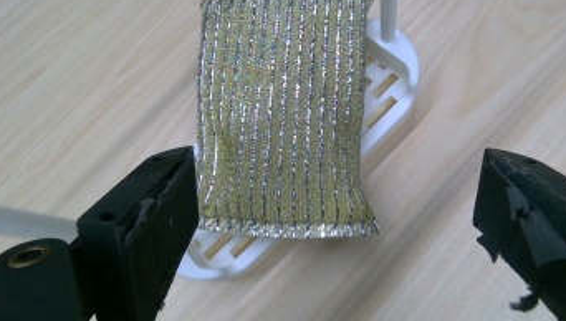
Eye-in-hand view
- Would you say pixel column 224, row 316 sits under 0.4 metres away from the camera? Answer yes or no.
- Yes
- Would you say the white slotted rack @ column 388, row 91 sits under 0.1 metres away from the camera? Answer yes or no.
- No
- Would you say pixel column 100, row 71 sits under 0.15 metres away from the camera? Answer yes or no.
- No
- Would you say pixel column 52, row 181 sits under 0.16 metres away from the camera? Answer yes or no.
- No
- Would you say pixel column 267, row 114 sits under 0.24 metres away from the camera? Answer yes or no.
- Yes
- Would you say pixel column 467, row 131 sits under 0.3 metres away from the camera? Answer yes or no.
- Yes
